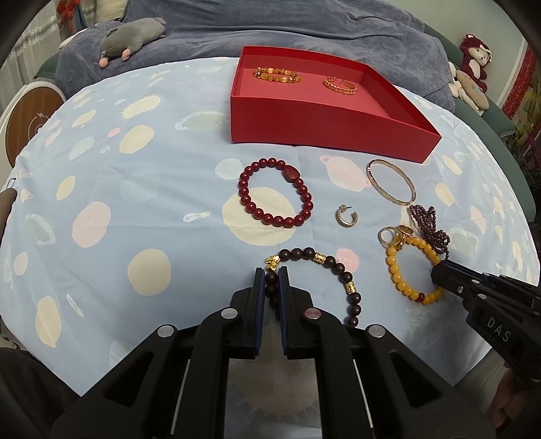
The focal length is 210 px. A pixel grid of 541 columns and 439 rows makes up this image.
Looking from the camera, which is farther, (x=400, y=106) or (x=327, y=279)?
(x=400, y=106)

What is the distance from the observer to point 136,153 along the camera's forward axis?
0.568 ft

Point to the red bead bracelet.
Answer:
[276, 198]

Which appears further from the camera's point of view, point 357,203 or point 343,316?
point 357,203

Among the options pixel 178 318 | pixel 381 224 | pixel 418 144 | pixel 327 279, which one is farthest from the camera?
pixel 418 144

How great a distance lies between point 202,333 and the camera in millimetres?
63

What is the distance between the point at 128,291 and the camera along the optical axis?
11.0 centimetres

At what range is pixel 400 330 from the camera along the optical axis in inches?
4.44

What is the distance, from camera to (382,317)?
4.65 inches

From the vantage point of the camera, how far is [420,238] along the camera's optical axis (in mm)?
153

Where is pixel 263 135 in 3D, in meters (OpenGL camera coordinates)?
(-0.007, 0.077, -0.181)

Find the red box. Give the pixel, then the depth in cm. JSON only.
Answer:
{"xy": [325, 111], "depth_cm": 16.0}

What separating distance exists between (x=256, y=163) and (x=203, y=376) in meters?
0.16

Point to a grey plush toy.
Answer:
[134, 35]

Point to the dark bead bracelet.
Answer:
(325,274)

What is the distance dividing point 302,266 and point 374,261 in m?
0.06

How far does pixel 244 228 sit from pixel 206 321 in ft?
0.27

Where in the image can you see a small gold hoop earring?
(346,217)

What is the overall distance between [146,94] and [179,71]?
103mm

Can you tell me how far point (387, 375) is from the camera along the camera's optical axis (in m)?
0.04

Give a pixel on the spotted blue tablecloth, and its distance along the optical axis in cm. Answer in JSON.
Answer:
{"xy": [118, 203], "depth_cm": 14.3}

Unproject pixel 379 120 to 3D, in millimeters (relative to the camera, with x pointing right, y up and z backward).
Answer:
(104, 95, -164)

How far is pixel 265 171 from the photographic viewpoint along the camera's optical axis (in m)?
0.17
